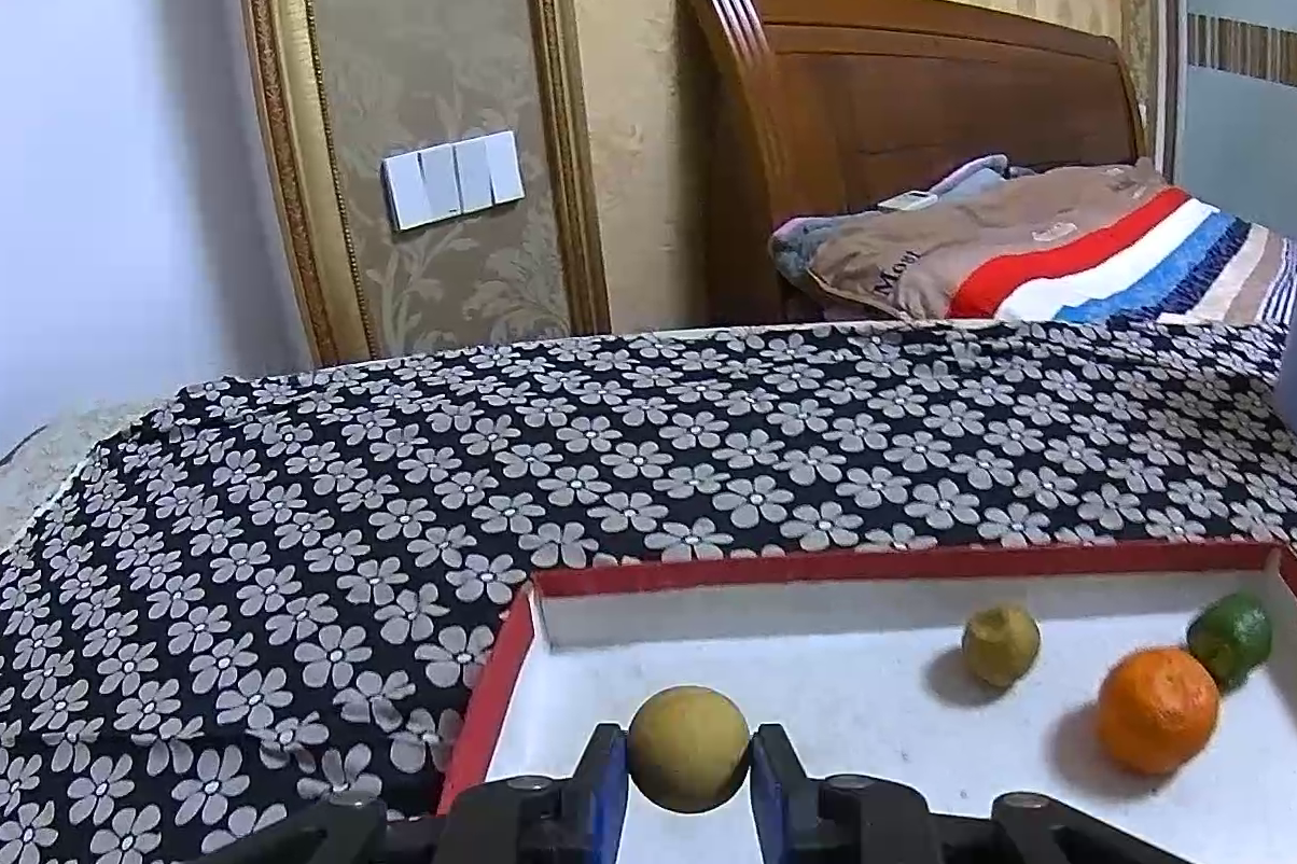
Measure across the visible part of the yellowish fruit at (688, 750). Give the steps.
Physical size ≈ 2.4 cm
Endpoints: (688, 686), (688, 812)
Size in pixels = 812 − 686 = 126 px
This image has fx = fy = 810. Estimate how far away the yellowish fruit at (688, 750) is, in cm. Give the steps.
Depth = focal length × physical size / size in pixels = 810 × 2.4 / 126 = 15.4 cm
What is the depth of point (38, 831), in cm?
23.9
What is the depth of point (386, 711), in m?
0.288
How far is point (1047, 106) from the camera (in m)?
1.600
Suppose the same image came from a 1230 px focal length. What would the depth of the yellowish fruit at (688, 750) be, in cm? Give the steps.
Depth = focal length × physical size / size in pixels = 1230 × 2.4 / 126 = 23.4 cm
